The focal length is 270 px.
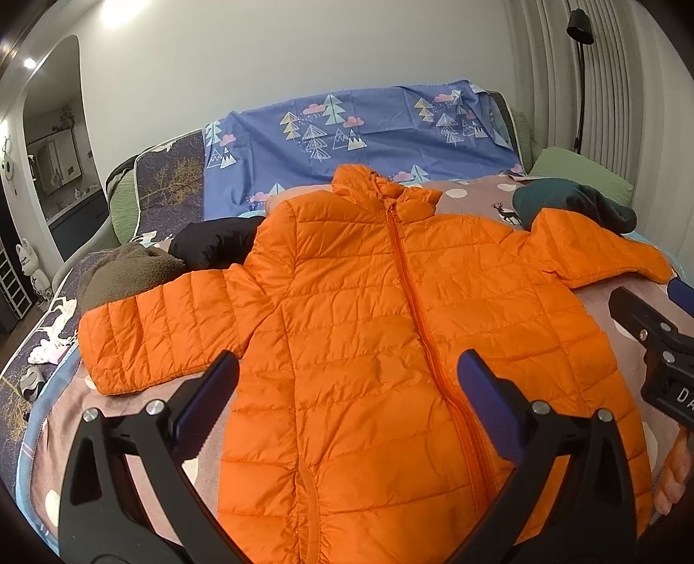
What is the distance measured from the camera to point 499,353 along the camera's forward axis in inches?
9.06

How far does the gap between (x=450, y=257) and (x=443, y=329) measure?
0.462ft

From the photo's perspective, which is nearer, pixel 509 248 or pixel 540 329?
pixel 540 329

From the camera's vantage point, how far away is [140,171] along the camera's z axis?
1001 mm

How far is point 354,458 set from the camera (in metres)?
0.176

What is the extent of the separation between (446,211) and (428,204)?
25.5 centimetres

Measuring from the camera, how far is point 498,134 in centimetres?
100.1

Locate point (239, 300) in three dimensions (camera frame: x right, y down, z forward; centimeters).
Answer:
(-14.9, 3.2, 34.9)

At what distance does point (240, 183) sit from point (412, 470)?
1.113 meters

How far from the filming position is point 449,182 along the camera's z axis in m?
0.838

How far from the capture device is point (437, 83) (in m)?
1.058

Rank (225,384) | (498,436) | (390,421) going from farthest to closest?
1. (390,421)
2. (225,384)
3. (498,436)

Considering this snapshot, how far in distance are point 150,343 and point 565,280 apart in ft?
2.012

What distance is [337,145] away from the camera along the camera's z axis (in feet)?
3.358

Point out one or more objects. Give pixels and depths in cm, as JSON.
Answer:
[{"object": "blue tree-print sheet", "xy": [368, 139], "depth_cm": 102.2}, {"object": "orange puffer jacket", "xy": [381, 312], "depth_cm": 32.4}]

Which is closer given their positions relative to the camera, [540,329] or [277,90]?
[540,329]

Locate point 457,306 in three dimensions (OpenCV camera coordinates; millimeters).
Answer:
(137, 36, 311)

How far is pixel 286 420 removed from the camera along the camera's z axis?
0.699 ft
